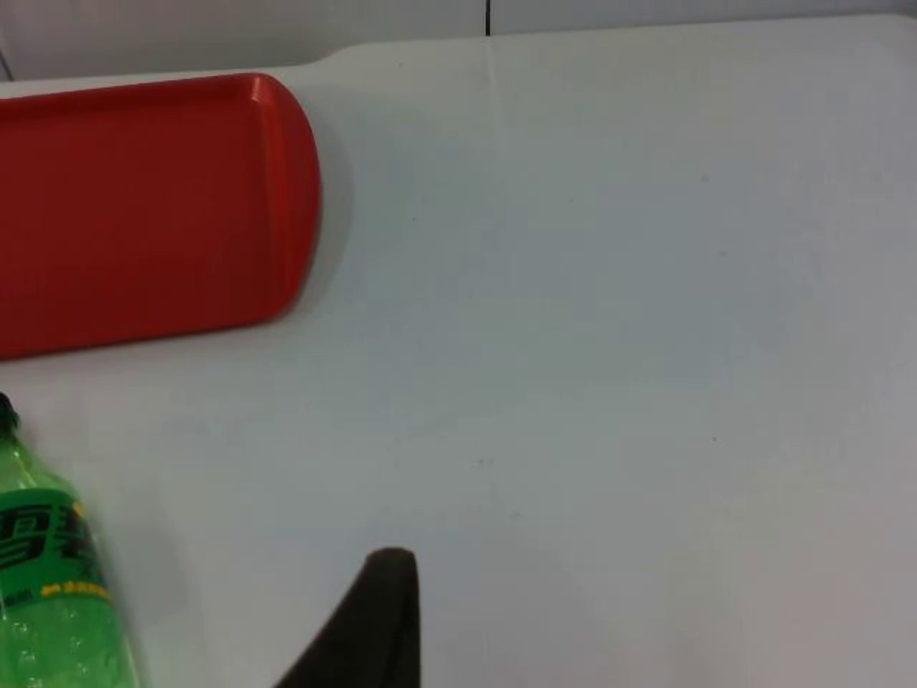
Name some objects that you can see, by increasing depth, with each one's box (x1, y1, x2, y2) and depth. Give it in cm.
green plastic bottle: [0, 394, 138, 688]; 35.7 cm
red tray: [0, 75, 320, 358]; 59.7 cm

